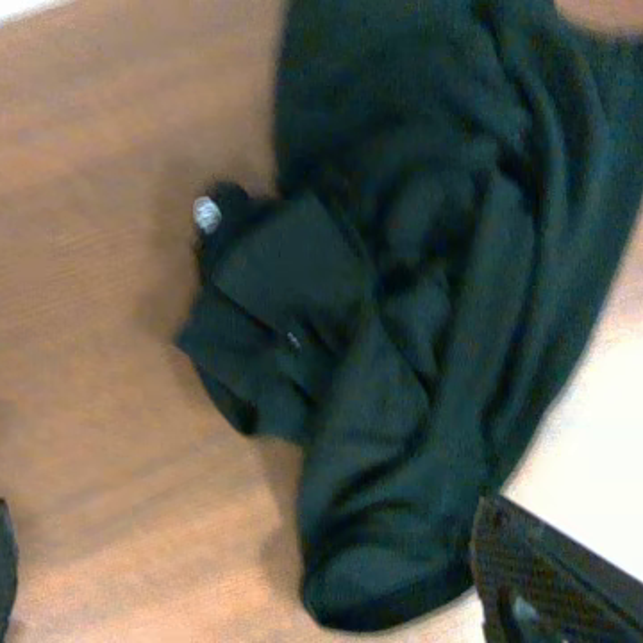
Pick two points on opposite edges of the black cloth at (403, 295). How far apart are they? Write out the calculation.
Physical span ≈ 27.4 cm
Edges: (221, 225), (576, 362)
Span in pixels = sqrt((576 - 221)^2 + (362 - 225)^2) = 381 px
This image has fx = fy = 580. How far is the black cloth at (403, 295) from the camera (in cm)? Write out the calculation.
Distance = focal length * physical span / span in pixels = 580 * 27.4 / 381 = 41.7 cm
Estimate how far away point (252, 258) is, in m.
0.387
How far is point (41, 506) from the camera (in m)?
0.413
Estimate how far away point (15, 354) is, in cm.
42.9
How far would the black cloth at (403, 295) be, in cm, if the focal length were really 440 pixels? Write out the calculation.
Distance = focal length * physical span / span in pixels = 440 * 27.4 / 381 = 31.6 cm
